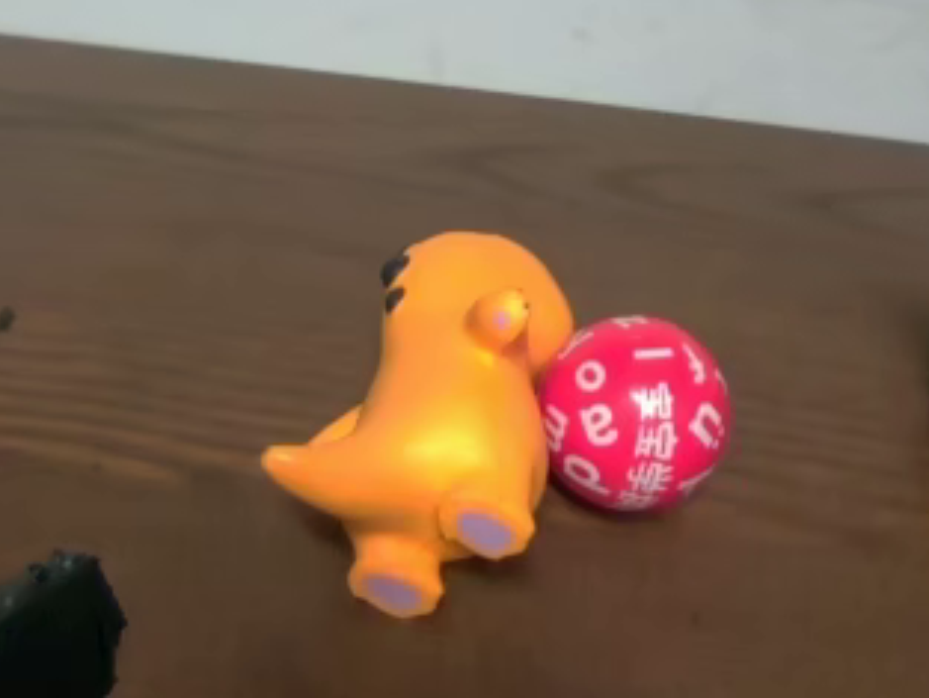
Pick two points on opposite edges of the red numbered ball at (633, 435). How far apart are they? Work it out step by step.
Actual size ≈ 5.9 cm
Endpoints: (633, 319), (633, 509)
Size in the image = 509 - 319 = 190 px
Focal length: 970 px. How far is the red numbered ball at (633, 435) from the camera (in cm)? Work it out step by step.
Distance = focal length * actual size / size in the image = 970 * 5.9 / 190 = 30.1 cm
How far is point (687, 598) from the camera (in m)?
0.299
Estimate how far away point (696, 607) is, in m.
0.297
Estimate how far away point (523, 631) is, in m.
0.283
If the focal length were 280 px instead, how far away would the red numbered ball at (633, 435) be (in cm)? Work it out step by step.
Distance = focal length * actual size / size in the image = 280 * 5.9 / 190 = 8.7 cm
